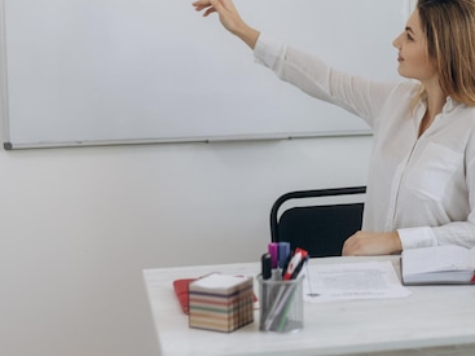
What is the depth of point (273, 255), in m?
1.785
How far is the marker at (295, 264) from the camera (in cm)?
179.3
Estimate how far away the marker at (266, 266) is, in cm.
176.8
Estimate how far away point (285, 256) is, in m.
1.793
